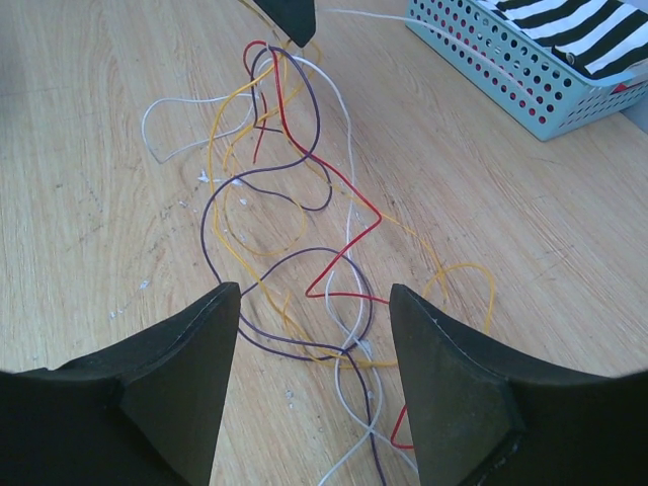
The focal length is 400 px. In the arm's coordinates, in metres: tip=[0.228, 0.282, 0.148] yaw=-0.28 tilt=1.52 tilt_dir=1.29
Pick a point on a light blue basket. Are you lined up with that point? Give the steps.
Light blue basket: at (572, 100)
Where the gripper would land, going straight down: (298, 399)
Gap right in the picture ≈ 0.260 m
Gap up in the picture ≈ 0.279 m
Picture right, in the arm's axes = (cos(yaw), sin(yaw)) = (cos(-0.28), sin(-0.28)) = (0.961, -0.276)
Picture up, in the arm's axes = (-sin(yaw), cos(yaw)) = (0.276, 0.961)
Move = gap right · picture right + gap up · picture up = 0.260 · (0.961, -0.276) + 0.279 · (0.276, 0.961) = (0.327, 0.196) m
New position = tip + move = (0.228, 0.282) + (0.327, 0.196) = (0.555, 0.478) m
Length of the move = √(0.327² + 0.196²) = 0.381 m
Lined up (within 0.02 m)? 0.381 ≥ 0.02, so no
